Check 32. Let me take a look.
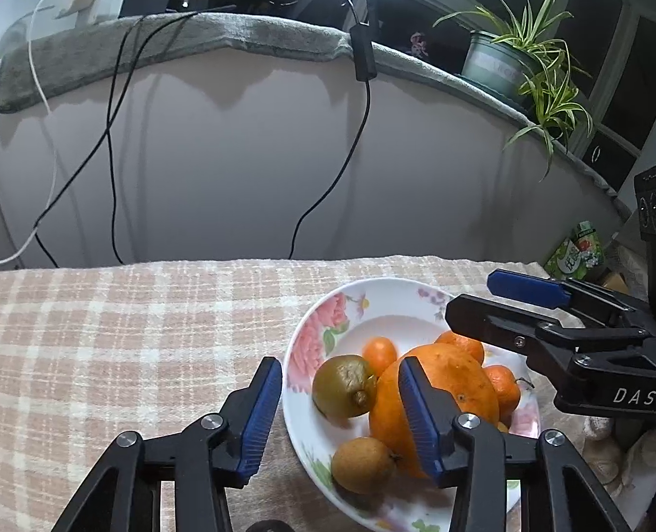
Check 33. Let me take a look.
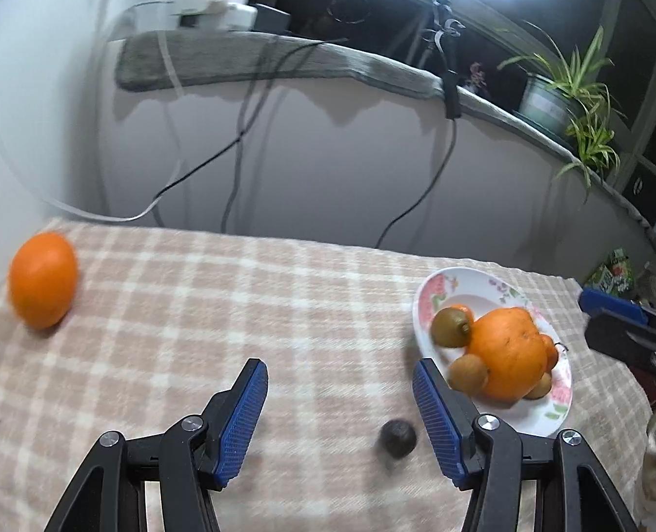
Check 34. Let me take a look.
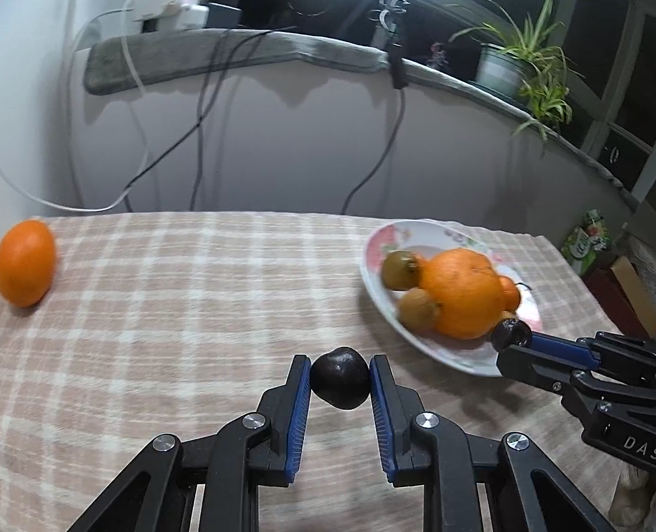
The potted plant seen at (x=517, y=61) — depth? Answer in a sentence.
The estimated depth of the potted plant seen at (x=517, y=61) from the camera is 38.8 centimetres.
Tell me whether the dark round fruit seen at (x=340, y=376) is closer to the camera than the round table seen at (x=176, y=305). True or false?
True
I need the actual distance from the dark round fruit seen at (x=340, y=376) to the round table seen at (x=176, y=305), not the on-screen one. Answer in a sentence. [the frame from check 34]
The distance from the dark round fruit seen at (x=340, y=376) to the round table seen at (x=176, y=305) is 14.9 centimetres.
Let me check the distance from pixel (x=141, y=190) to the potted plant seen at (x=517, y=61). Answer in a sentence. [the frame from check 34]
The distance from pixel (x=141, y=190) to the potted plant seen at (x=517, y=61) is 70.9 centimetres.
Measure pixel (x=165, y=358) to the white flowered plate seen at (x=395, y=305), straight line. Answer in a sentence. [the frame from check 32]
Between pixel (x=165, y=358) and the white flowered plate seen at (x=395, y=305), the distance is 16.0 centimetres.
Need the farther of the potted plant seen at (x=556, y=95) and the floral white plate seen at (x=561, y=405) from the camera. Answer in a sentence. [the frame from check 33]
Out of the potted plant seen at (x=556, y=95) and the floral white plate seen at (x=561, y=405), the one further from the camera is the potted plant.
